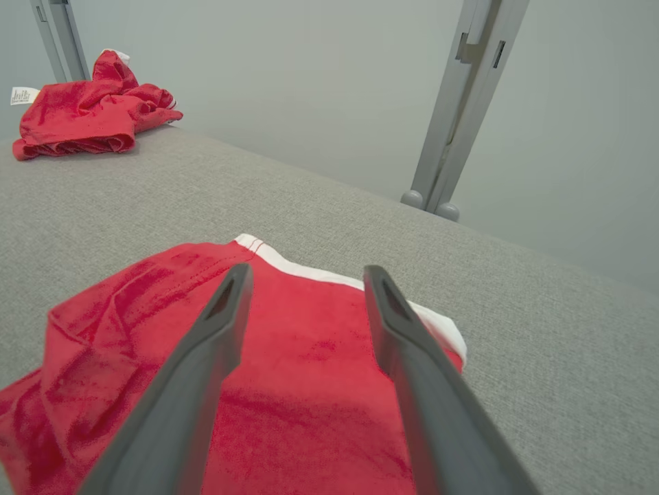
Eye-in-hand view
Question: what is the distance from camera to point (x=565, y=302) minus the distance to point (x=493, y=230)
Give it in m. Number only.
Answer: -0.358

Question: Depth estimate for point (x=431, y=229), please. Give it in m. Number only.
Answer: 0.342

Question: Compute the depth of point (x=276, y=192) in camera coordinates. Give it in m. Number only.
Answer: 0.354

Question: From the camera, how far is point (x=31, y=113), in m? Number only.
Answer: 0.354

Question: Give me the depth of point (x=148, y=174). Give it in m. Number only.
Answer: 0.351

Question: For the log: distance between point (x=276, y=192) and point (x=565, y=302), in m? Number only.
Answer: 0.270

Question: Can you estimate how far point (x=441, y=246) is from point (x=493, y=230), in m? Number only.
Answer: 0.374

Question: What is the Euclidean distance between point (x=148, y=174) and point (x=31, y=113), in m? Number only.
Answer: 0.170

